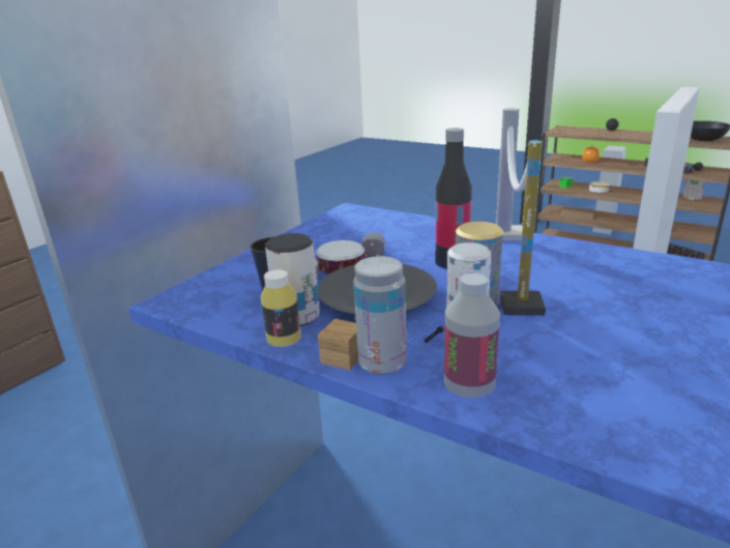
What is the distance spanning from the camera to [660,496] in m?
0.504

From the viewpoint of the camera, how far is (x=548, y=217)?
2735 millimetres

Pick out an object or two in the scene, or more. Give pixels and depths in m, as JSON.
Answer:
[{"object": "jar", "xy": [380, 314], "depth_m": 0.652}, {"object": "bottle", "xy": [451, 196], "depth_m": 0.915}, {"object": "charger", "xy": [374, 244], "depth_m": 1.024}]

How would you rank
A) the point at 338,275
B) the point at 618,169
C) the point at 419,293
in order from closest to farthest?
the point at 419,293, the point at 338,275, the point at 618,169

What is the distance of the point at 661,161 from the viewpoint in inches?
66.25

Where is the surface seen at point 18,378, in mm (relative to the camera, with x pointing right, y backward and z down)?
(-1299, -2129, 392)

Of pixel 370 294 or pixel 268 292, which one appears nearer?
pixel 370 294

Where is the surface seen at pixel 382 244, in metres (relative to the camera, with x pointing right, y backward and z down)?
(0.032, -1.022, -0.052)

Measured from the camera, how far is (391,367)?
2.249 ft

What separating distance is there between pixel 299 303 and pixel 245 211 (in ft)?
1.818

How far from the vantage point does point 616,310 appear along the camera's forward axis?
812 mm

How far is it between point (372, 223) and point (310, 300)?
1.426 feet

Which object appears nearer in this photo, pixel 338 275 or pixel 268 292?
pixel 268 292

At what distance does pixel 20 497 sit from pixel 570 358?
164.0 cm

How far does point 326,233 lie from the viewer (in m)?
1.158

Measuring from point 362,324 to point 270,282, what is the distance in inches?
5.79

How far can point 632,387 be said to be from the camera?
2.115 ft

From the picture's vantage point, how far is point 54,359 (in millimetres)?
2233
